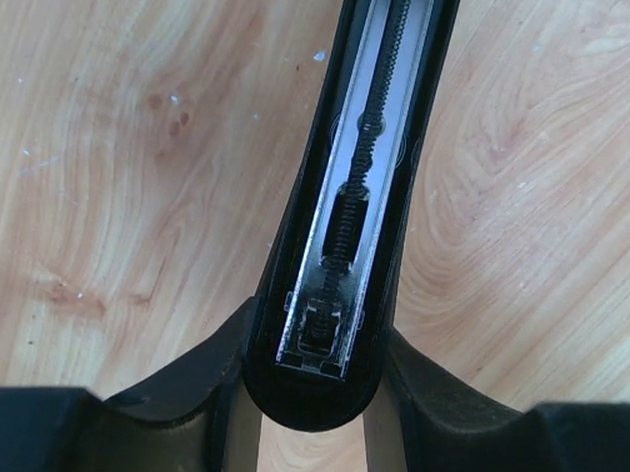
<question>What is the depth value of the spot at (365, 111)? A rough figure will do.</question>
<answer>4 in.</answer>
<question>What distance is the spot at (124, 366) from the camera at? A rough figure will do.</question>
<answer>8 in.</answer>
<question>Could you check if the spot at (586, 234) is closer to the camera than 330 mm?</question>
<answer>Yep.</answer>
